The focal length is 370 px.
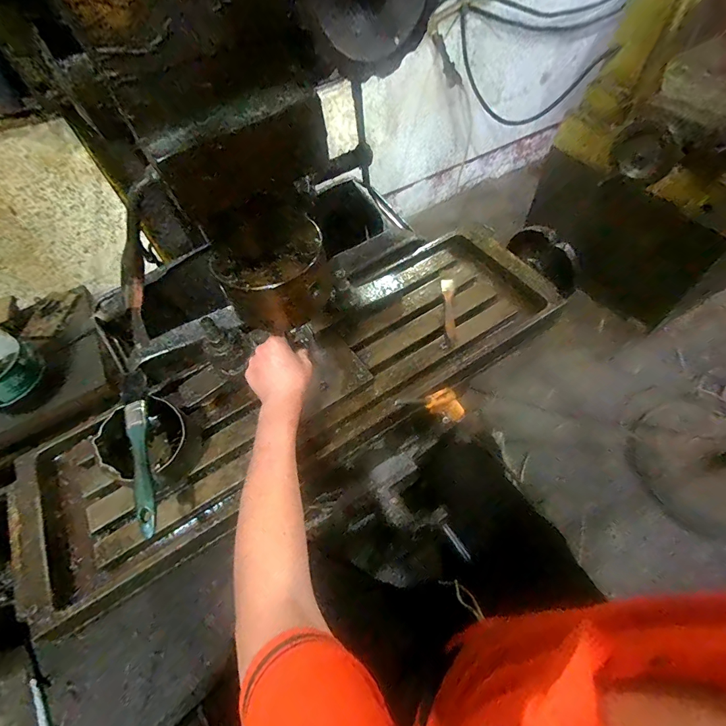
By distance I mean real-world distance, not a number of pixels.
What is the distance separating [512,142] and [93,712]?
9.923ft

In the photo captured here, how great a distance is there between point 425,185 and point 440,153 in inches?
7.00

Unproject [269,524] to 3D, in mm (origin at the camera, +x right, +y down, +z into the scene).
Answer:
(-81, 139, 321)

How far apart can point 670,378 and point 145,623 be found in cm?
208.6

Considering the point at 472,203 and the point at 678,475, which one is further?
the point at 472,203

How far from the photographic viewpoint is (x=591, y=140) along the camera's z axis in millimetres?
1501

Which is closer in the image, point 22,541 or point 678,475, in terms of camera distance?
point 22,541

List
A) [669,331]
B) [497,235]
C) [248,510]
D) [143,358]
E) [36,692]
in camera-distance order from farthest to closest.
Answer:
[497,235] > [669,331] > [36,692] > [143,358] > [248,510]

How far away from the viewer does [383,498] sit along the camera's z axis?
0.626 meters

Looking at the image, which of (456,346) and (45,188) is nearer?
(456,346)

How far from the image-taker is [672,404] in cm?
137.9

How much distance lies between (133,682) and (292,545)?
1338mm

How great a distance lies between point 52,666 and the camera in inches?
44.84

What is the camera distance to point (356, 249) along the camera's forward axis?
646 mm

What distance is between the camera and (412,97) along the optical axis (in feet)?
5.267

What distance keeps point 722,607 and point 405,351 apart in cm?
40.7

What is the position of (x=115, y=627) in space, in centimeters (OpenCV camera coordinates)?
(-80.5, 86.1, 121.1)

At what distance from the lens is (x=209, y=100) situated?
0.238m

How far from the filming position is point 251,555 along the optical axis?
0.302 m

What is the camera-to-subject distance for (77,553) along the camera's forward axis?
48.3cm

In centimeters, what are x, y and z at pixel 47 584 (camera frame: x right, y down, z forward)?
(-37.0, 26.0, 43.7)

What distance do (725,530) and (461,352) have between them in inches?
50.48

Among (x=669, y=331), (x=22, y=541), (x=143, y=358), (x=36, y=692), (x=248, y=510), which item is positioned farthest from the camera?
(x=669, y=331)
